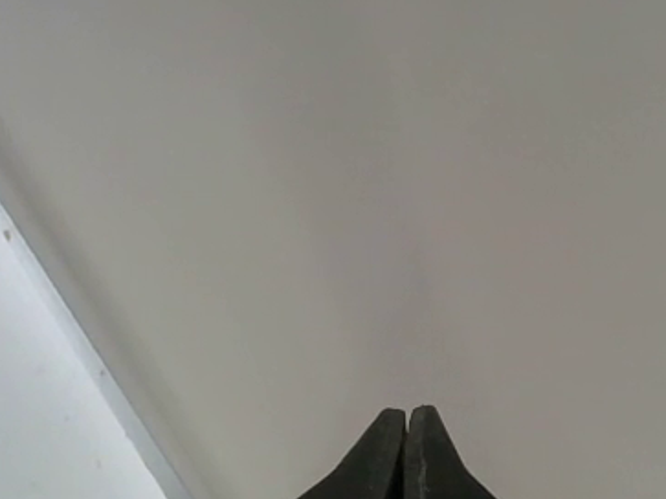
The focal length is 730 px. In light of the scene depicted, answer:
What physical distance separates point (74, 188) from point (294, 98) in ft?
0.62

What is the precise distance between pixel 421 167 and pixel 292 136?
0.08m

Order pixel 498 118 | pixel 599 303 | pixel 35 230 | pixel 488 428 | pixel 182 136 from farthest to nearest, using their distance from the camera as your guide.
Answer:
pixel 35 230, pixel 488 428, pixel 182 136, pixel 599 303, pixel 498 118

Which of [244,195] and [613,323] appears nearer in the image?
[613,323]

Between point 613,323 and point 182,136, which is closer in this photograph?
point 613,323

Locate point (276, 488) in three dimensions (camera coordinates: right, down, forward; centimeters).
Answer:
(-5.1, 21.3, 63.9)

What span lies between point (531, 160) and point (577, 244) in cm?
5.9

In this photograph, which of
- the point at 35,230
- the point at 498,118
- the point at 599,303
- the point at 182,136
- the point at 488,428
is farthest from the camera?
the point at 35,230

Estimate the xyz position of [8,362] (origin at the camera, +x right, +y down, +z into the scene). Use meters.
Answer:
(-0.222, 0.079, 0.526)

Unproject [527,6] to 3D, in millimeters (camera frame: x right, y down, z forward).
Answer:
(96, -120, 361)

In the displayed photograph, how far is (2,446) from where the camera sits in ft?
1.67

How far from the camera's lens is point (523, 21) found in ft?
1.20

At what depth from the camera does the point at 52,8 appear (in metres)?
0.46

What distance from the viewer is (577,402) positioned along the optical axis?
1.552 ft

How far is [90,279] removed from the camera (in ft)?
1.90

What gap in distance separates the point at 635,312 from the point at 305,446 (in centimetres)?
29.7

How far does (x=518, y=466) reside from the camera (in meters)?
0.52

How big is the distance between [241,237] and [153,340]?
0.468 feet

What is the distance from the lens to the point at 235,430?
0.61 m

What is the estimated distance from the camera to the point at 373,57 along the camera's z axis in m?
0.40

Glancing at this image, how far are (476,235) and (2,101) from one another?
0.32 meters

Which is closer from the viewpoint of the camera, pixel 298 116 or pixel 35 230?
pixel 298 116

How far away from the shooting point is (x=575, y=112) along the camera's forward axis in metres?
0.38
